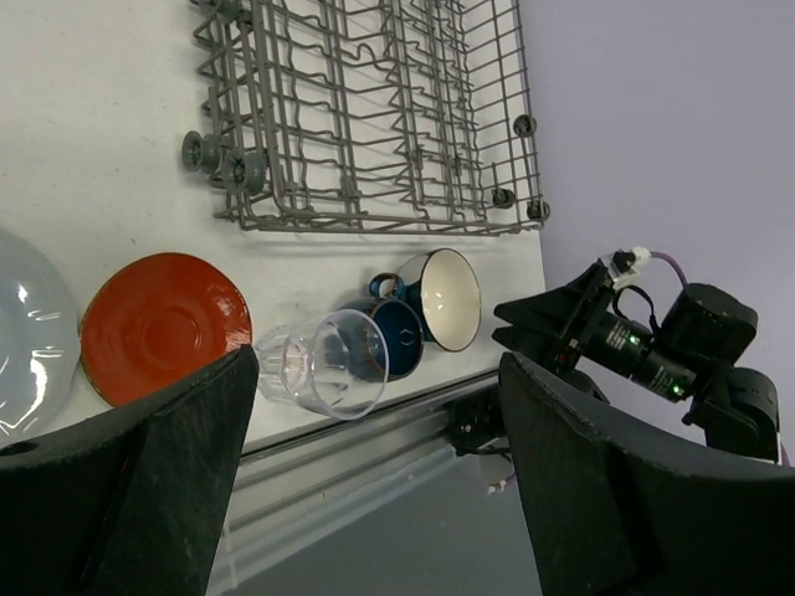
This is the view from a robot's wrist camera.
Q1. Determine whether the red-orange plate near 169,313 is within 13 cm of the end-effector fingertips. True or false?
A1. False.

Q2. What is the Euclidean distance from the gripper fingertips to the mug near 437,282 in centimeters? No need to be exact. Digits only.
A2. 41

